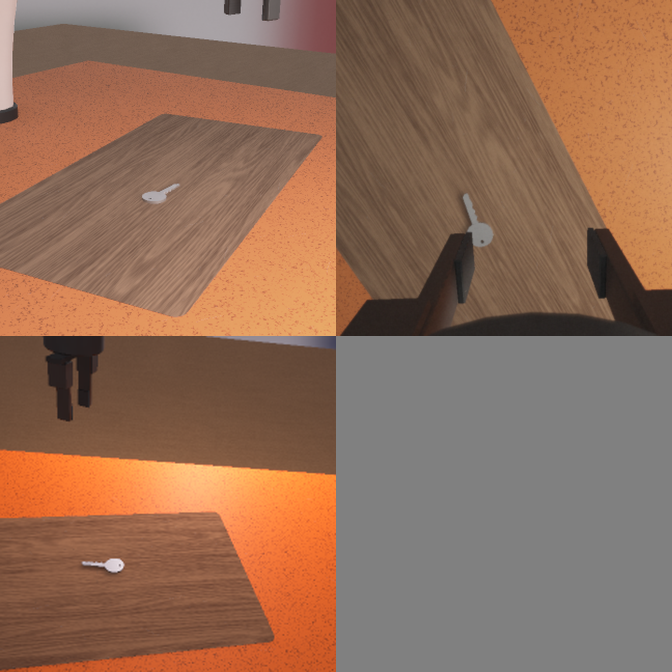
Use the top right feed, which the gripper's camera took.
Q: For the log: distance between the spot at <476, 214> and the key located at <478, 227>? In inches, please. Answer in JSON.
A: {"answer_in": 0.5}
Q: How much distance separates the camera from the key located at <478, 227>? In inches, please. Answer in JSON.
A: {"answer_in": 13.5}
Q: How far off is the spot at <475, 258> from whoever took this picture? In inches, please. Answer in JSON.
A: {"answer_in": 14.0}
Q: How far is the spot at <436, 177> from me, looking through this camera? In inches, please. Answer in JSON.
A: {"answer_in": 13.4}
Q: Work out how far the spot at <668, 47> is from the camera's viewpoint. In inches, please. Answer in JSON.
A: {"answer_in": 11.5}
